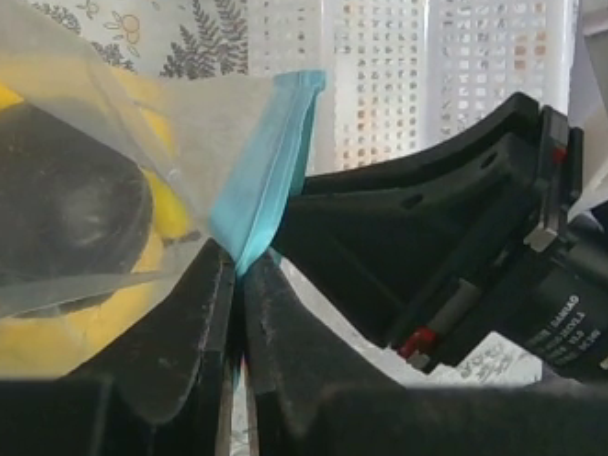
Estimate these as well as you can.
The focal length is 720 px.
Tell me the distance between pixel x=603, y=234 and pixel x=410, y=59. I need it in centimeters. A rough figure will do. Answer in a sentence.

A straight line from pixel x=603, y=234 to pixel x=410, y=59 would be 34cm long.

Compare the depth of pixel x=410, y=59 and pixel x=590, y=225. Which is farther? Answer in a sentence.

Out of pixel x=410, y=59 and pixel x=590, y=225, the one further from the camera is pixel x=410, y=59.

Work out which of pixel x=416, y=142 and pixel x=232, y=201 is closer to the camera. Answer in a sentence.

Of pixel x=232, y=201 and pixel x=416, y=142, the one nearer the lens is pixel x=232, y=201.

